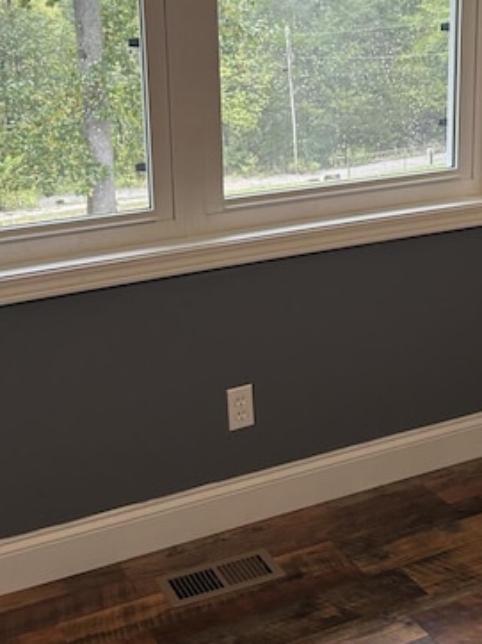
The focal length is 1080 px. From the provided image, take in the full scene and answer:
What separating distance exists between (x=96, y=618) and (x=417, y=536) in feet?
2.73

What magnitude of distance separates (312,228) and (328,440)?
0.61 meters

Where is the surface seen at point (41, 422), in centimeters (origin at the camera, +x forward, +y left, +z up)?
(266, 47, -23)

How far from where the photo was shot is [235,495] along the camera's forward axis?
292 cm

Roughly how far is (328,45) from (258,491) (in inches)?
47.2

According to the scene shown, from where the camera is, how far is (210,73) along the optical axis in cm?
263

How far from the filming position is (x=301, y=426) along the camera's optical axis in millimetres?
2971

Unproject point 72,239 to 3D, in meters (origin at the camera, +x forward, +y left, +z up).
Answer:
(2.64, 0.40, 0.20)

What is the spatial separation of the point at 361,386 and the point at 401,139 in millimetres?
698

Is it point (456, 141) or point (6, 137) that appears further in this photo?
point (456, 141)

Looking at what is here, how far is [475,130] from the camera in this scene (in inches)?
118

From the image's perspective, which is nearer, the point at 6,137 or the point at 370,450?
the point at 6,137

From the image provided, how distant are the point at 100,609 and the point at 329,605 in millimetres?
537

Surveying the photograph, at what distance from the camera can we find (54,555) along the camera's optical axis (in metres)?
2.76

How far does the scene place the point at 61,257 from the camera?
2.62 metres

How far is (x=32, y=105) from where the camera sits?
2508mm

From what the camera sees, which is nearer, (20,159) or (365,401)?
(20,159)

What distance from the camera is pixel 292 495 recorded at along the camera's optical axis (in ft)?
9.83

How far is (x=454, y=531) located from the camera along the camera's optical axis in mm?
2878

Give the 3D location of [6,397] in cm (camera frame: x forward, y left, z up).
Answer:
(261, 54, -17)

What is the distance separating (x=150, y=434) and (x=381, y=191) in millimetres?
897
